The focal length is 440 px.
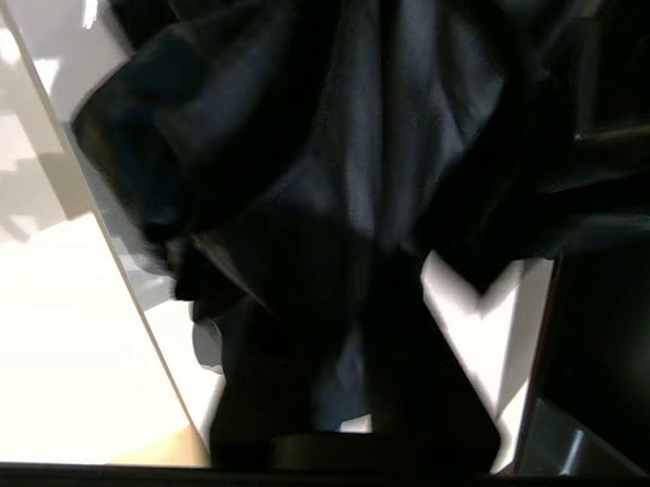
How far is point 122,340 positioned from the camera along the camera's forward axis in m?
0.323

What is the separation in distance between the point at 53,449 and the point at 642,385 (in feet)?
1.806

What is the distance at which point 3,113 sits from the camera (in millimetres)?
221

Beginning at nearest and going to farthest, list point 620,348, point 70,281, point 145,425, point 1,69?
1. point 1,69
2. point 70,281
3. point 145,425
4. point 620,348

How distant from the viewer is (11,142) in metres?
0.229

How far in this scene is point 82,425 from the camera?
337 mm

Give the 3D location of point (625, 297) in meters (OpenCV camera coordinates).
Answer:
(0.287, 0.052, 0.438)

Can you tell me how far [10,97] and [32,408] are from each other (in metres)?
0.226

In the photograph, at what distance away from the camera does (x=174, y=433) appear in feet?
1.301

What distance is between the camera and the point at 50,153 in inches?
9.51

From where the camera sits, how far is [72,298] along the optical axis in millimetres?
287

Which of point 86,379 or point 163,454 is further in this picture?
point 163,454

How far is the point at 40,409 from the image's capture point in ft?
1.014

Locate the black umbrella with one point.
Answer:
[355, 156]

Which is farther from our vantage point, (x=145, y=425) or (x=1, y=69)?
(x=145, y=425)

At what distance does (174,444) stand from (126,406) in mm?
78

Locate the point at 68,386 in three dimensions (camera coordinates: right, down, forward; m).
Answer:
(-0.196, 0.109, 0.314)

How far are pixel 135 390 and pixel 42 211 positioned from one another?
0.174 m
